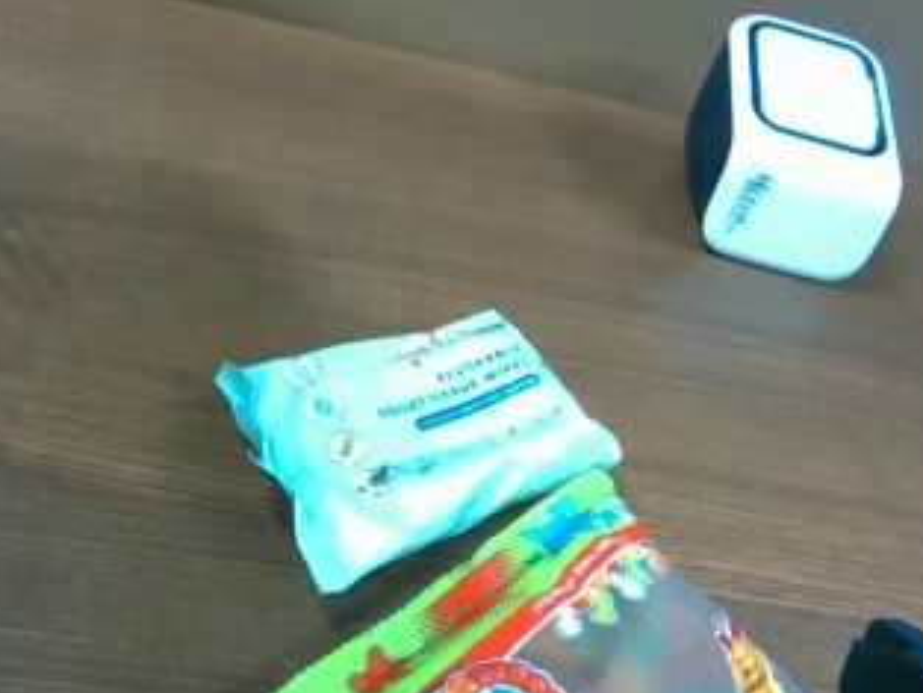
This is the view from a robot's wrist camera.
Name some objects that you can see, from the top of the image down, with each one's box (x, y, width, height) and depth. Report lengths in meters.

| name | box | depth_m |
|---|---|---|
| white cube device | [684, 15, 218, 265] | 0.458 |
| gummy candy bag | [215, 310, 404, 283] | 0.294 |

